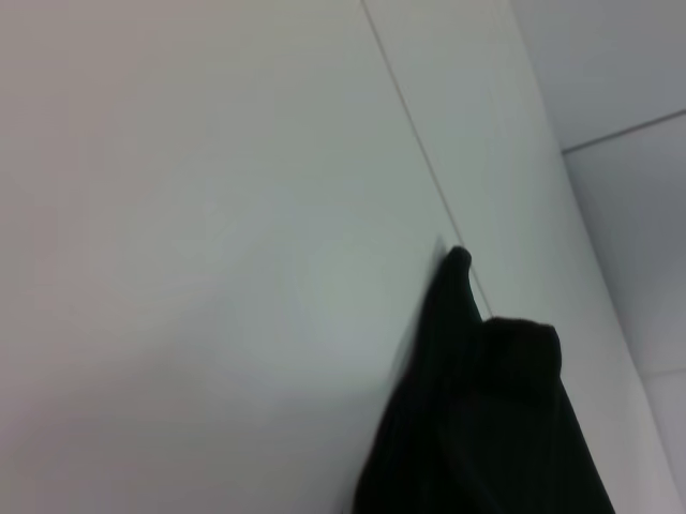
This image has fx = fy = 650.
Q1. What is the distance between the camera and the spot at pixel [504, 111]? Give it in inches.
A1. 23.6 in

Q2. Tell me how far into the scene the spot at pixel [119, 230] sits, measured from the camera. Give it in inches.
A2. 5.7 in

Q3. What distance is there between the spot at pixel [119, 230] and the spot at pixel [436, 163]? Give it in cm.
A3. 25.5 cm

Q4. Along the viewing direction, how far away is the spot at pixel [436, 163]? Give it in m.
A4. 0.372 m

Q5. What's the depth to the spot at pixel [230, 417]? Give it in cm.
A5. 16.1 cm

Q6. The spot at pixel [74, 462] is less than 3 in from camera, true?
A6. No

